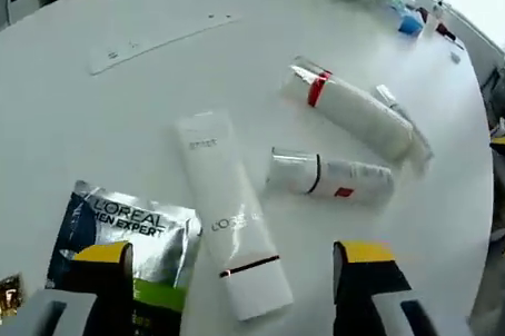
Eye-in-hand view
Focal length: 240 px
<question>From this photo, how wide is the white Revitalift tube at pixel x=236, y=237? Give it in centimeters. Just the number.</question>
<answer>4.4</answer>
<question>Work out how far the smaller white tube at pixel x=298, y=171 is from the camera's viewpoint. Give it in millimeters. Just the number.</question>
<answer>183</answer>
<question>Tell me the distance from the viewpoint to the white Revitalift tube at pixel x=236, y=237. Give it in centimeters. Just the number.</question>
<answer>14.5</answer>
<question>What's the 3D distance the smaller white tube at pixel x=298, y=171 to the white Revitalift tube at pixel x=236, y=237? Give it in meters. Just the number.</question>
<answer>0.074</answer>
